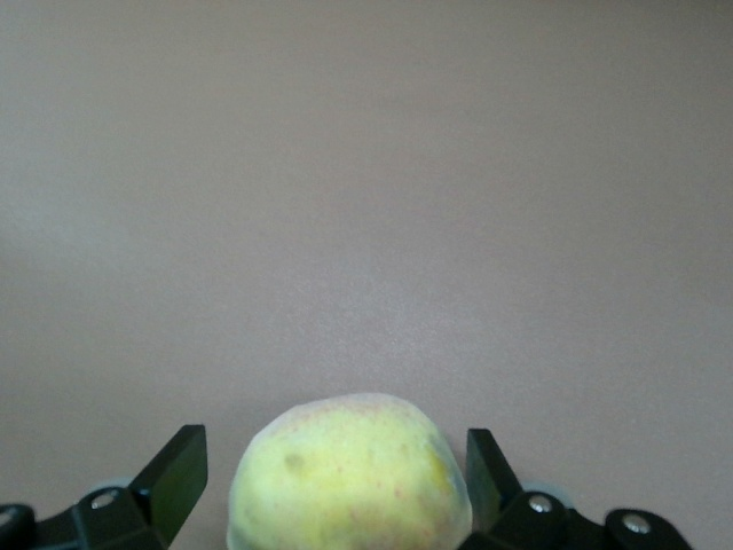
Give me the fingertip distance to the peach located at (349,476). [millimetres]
Right now, the peach located at (349,476) is 24mm from the gripper tips.
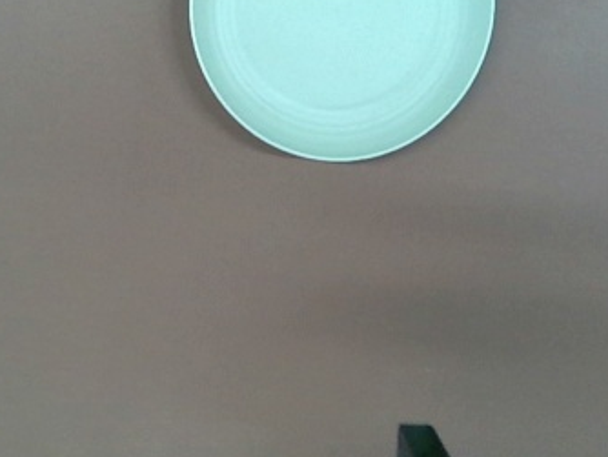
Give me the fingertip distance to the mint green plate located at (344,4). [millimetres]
Right now, the mint green plate located at (344,4) is 428mm from the gripper tips.
